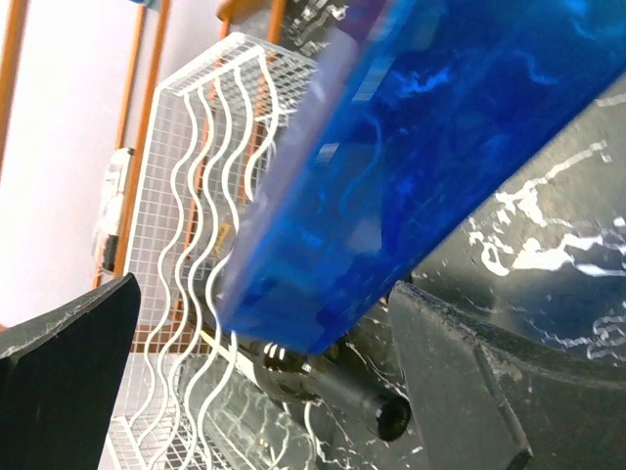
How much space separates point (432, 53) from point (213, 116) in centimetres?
40.0

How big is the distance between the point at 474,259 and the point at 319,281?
159 millimetres

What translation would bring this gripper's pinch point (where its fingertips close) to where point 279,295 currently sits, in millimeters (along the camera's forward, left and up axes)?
(24, -5, -5)

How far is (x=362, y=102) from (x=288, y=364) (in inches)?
10.25

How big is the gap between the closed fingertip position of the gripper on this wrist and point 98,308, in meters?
0.055

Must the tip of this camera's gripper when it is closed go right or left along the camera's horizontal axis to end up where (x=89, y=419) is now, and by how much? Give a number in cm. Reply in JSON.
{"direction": "left", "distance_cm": 4.0}

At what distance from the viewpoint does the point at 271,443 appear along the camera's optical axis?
41.9cm

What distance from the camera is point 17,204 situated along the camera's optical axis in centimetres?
54.7

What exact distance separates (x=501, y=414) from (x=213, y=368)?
1.504 feet

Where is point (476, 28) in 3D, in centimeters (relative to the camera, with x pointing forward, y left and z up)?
(9.6, -3.5, 4.5)

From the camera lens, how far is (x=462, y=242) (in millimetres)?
297

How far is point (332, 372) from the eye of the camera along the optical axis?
0.300 meters

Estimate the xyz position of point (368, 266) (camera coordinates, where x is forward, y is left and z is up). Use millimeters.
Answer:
(161, -20, -12)

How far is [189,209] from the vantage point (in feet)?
1.506

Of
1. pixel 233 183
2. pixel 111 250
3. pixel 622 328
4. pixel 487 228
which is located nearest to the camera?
pixel 622 328

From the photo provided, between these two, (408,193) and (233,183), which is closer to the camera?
(408,193)

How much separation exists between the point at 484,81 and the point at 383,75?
2.4 cm

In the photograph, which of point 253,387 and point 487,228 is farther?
point 253,387

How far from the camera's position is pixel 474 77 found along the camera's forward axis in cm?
10.4

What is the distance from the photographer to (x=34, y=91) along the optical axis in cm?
55.2

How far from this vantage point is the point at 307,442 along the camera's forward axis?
0.382 metres

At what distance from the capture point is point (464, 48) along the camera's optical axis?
0.099m

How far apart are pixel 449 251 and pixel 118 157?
376mm

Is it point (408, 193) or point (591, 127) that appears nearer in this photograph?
point (408, 193)

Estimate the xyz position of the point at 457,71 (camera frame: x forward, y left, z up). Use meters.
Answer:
(0.103, -0.033, 0.038)

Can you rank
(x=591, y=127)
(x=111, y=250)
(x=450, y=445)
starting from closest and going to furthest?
(x=450, y=445), (x=591, y=127), (x=111, y=250)

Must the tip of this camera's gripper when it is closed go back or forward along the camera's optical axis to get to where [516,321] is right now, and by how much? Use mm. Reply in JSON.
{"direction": "forward", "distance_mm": 113}
